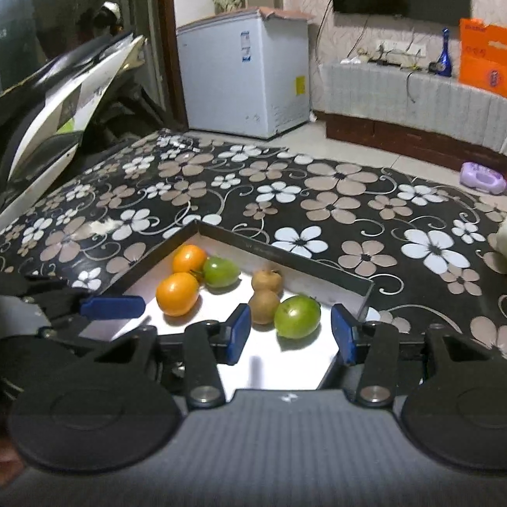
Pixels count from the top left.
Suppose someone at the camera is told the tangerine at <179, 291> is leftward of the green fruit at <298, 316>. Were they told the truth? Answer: Yes
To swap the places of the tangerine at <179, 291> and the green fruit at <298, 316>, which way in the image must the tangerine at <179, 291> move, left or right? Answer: Right
